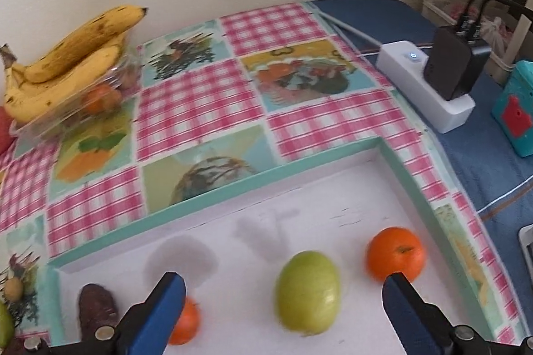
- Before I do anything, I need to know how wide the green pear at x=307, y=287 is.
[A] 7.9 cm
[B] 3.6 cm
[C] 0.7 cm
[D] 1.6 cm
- [B]
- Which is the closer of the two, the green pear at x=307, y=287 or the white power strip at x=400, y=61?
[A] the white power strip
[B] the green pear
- [B]
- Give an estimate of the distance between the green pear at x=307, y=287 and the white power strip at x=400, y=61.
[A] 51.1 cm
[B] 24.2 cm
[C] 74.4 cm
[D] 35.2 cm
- [B]
